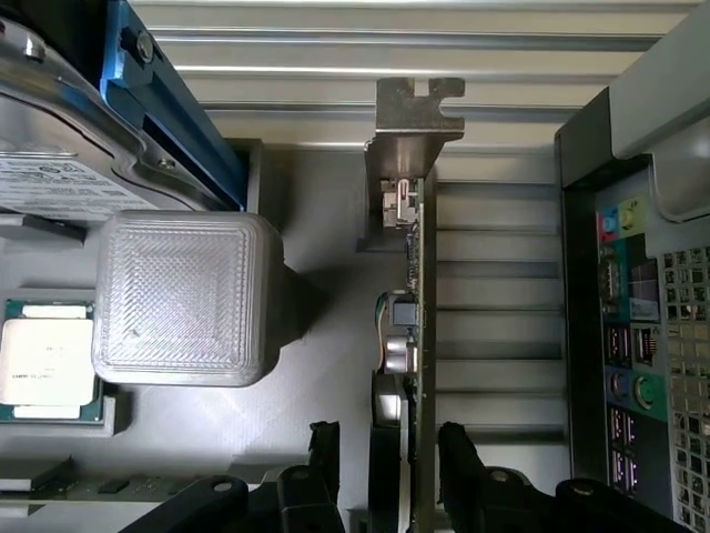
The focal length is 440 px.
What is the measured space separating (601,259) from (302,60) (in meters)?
0.176

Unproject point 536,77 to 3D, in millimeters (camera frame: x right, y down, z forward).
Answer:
(95, -101, 226)

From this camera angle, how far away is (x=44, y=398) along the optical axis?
7.45 inches

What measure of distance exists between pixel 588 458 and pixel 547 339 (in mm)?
55

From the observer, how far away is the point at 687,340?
14.7 centimetres

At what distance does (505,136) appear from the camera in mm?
222

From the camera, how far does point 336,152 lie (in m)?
0.220

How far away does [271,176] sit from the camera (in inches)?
7.72

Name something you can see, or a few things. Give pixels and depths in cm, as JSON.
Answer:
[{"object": "grey parts tray", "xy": [323, 334], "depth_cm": 20.9}, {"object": "black cooler", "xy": [385, 445], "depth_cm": 13.0}, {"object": "white label", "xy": [56, 179], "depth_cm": 13.0}, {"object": "processor chip", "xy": [44, 355], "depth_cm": 19.1}, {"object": "ribbed grey block", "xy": [183, 293], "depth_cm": 6.8}, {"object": "gpu", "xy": [418, 268], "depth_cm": 13.3}]

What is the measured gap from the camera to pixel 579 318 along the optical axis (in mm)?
197

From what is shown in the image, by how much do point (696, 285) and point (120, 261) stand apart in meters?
0.168

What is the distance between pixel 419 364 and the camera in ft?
0.425

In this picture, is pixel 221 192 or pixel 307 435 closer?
pixel 221 192

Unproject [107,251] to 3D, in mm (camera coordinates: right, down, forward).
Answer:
(-40, -3, 70)

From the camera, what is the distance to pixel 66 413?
7.51 inches

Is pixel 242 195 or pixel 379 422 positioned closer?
pixel 379 422

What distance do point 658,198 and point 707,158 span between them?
2.4cm

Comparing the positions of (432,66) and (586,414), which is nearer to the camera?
(586,414)
